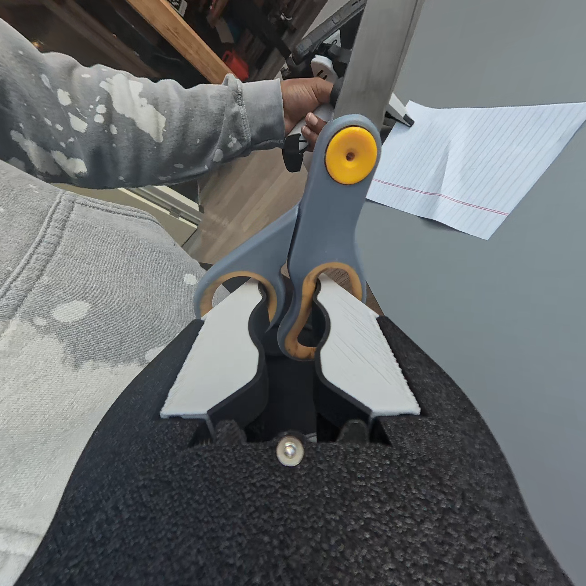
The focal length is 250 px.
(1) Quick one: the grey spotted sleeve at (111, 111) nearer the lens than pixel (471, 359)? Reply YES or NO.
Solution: NO
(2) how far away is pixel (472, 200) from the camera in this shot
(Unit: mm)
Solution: 241
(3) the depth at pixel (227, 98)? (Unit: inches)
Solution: 11.7
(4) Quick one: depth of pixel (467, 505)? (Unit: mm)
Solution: 44
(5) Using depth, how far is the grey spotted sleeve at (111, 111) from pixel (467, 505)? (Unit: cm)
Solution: 40.8
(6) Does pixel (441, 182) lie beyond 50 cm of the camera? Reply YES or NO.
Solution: NO
